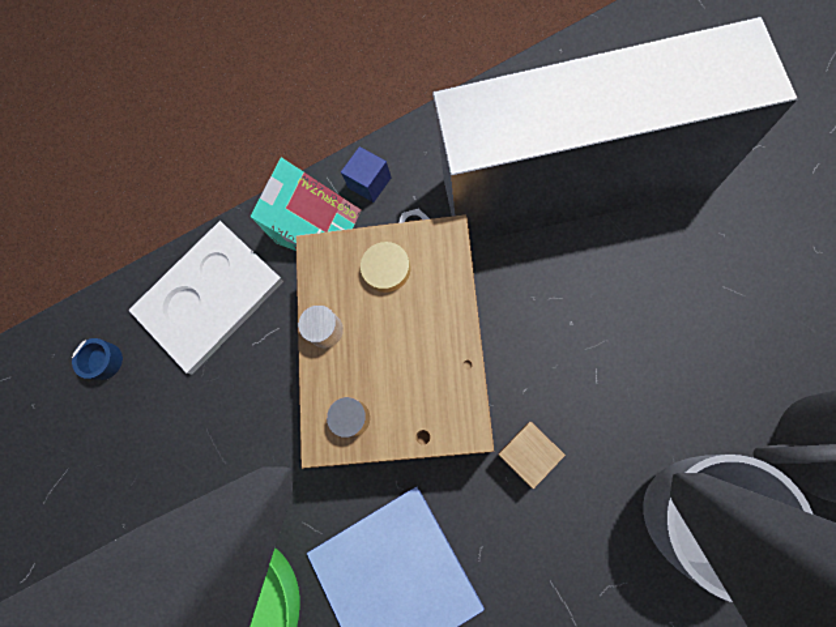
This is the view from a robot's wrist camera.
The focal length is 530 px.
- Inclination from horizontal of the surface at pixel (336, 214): 43 deg
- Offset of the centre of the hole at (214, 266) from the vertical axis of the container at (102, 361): 130 millimetres
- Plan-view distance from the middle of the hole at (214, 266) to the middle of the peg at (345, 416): 202 millimetres
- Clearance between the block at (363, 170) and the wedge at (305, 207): 12 millimetres
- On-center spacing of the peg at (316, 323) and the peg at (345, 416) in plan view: 66 millimetres
